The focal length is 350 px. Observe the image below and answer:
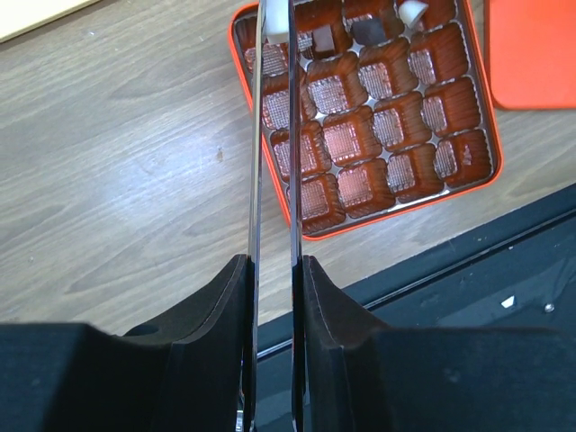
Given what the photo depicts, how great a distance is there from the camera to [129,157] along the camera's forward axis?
0.315 metres

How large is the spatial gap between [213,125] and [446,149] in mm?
217

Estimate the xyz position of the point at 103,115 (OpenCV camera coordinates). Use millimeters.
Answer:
(-165, -92, 308)

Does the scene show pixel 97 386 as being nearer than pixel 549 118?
Yes

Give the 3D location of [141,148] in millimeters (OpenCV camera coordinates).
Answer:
(-133, -65, 314)

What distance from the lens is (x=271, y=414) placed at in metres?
0.353

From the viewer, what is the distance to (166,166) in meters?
0.318

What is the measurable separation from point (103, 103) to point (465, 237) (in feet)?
1.196

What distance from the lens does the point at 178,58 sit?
1.010 ft

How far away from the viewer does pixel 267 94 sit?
31.0 centimetres

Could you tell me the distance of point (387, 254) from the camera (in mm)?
346

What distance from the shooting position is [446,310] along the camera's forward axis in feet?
1.178

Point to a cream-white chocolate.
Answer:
(274,21)

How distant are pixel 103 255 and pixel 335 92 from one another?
257 mm

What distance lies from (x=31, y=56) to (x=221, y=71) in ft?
0.527

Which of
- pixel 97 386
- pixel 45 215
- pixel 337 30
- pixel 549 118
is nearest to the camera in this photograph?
pixel 97 386

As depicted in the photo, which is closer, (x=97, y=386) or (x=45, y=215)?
(x=97, y=386)

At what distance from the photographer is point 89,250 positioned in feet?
1.054
